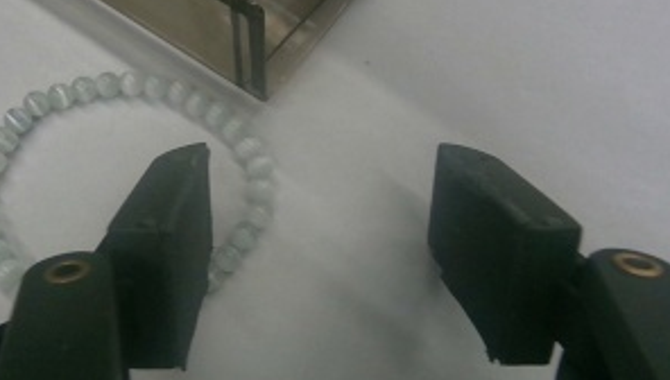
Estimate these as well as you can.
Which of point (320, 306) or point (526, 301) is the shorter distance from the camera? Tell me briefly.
Point (526, 301).
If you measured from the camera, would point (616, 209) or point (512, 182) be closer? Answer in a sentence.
That would be point (512, 182).
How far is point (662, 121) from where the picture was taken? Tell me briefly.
Around 13.3 centimetres.
